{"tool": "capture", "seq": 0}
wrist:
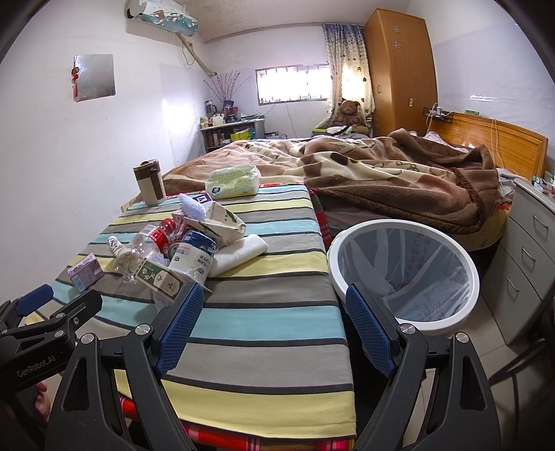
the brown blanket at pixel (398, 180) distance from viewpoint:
69 cm.
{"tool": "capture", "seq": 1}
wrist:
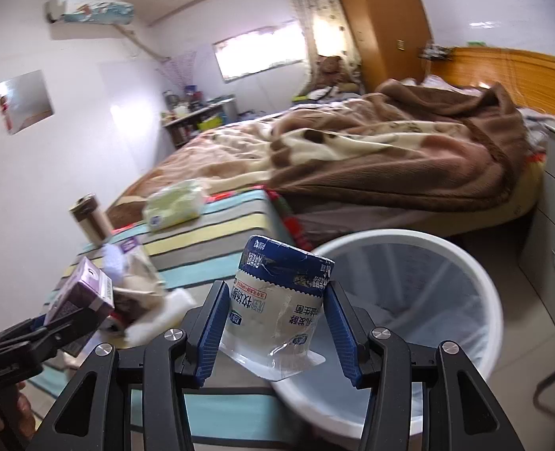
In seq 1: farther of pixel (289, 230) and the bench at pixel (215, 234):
Pixel (289, 230).
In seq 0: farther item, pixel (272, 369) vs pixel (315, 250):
Pixel (315, 250).
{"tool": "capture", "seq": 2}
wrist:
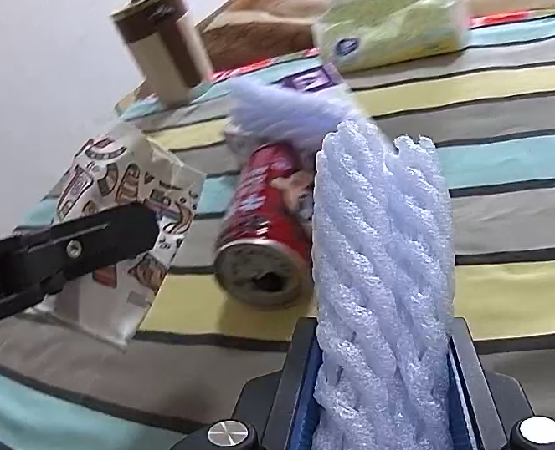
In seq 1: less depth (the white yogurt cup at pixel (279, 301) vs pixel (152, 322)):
The white yogurt cup at pixel (279, 301).
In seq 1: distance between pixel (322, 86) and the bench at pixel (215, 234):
237 cm.
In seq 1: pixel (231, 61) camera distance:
225 cm.
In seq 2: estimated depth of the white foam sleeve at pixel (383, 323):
10 cm.
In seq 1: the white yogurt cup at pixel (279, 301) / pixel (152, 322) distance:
22 cm.
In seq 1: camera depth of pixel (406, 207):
50 cm.
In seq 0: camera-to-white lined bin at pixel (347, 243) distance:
33 cm.
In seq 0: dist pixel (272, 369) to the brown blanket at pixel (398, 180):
77 cm.
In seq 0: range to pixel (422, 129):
154 cm.
